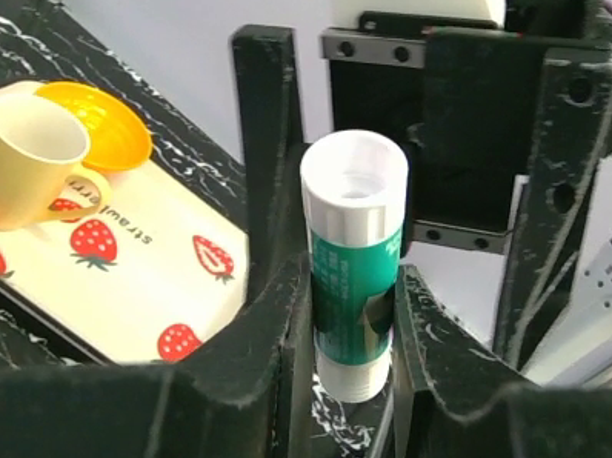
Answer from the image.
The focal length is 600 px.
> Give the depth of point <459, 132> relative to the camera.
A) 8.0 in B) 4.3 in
A)
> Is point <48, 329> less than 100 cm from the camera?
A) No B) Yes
B)
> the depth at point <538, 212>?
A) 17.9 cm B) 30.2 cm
A)
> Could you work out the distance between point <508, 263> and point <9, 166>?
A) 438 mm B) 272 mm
A)
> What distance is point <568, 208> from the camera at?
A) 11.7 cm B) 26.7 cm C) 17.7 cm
C)
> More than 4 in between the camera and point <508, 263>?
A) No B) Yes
B)
